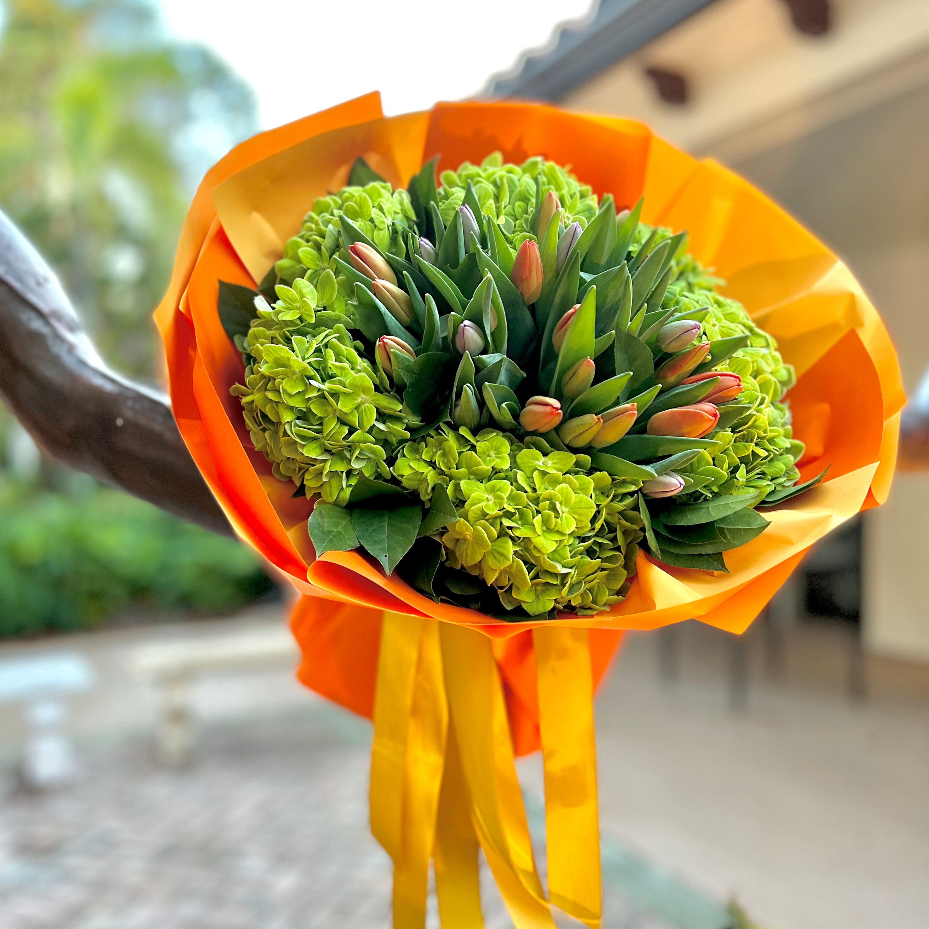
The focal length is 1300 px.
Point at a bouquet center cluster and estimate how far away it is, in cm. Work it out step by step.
Pixel: (512, 390)
Opposite edges: (224, 297), (809, 483)
Size in pixels = sqrt((809 - 224)^2 + (483 - 297)^2) = 614 px
Physical size: about 45.3 cm
Distance from the camera = focal length * physical size / size in pixels = 1300 * 45.3 / 614 = 95.9 cm
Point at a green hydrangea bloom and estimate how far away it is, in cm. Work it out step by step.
Pixel: (528, 517)
Opposite edges: (406, 445), (627, 577)
Size in pixels = sqrt((627 - 406)^2 + (577 - 445)^2) = 257 px
Physical size: about 18.2 cm
Distance from the camera = focal length * physical size / size in pixels = 1300 * 18.2 / 257 = 92.1 cm
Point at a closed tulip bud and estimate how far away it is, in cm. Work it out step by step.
Pixel: (685, 421)
Opposite edges: (648, 427), (718, 416)
Size in pixels = sqrt((718 - 648)^2 + (427 - 416)^2) = 71 px
Physical size: about 5.2 cm
Distance from the camera = focal length * physical size / size in pixels = 1300 * 5.2 / 71 = 95.2 cm
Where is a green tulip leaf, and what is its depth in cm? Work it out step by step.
Pixel: (599, 396)
Opposite edges: (566, 415), (632, 375)
Size in pixels = sqrt((632 - 566)^2 + (415 - 375)^2) = 77 px
Physical size: about 5.5 cm
Distance from the camera = focal length * physical size / size in pixels = 1300 * 5.5 / 77 = 92.9 cm
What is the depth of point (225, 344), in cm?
102.6
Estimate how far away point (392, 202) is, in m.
1.04
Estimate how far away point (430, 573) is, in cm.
94.0
